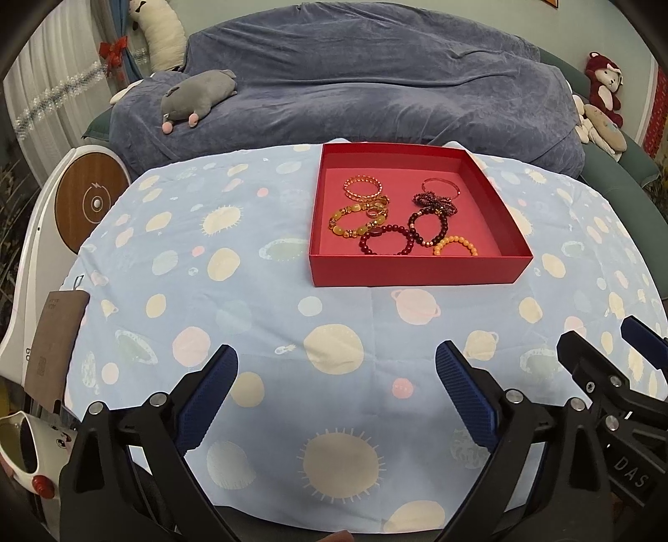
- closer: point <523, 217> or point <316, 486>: point <316, 486>
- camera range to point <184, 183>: 42.6 centimeters
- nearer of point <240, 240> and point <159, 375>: point <159, 375>
